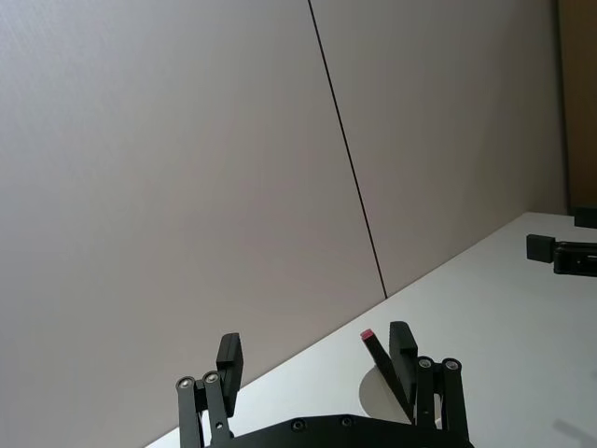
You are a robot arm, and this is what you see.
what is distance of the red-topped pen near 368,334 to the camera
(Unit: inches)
roughly 13.9 in

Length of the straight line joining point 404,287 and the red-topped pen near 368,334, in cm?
roughly 36.0 cm

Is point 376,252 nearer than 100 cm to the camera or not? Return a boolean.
true

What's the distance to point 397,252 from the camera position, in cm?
roughly 67.3 cm

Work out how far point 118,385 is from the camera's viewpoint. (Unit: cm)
roughly 48.2 cm

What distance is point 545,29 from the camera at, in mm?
roughly 762 mm

